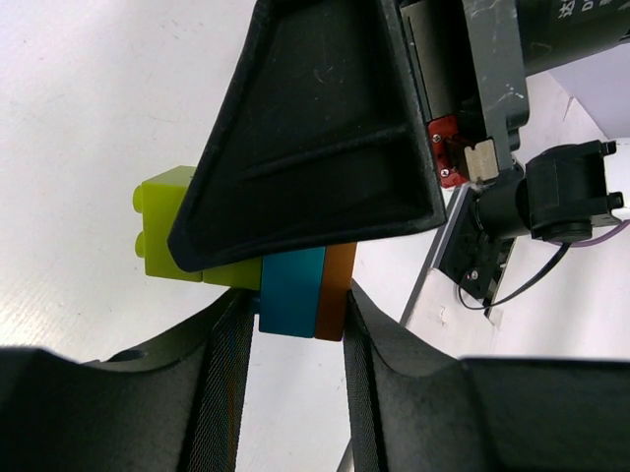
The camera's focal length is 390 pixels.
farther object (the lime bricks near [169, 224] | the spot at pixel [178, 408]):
The lime bricks near [169, 224]
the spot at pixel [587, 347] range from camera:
539 millimeters
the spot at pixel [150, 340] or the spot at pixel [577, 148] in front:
The spot at pixel [150, 340]
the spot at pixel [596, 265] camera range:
576 millimeters
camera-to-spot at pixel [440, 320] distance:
412 millimeters
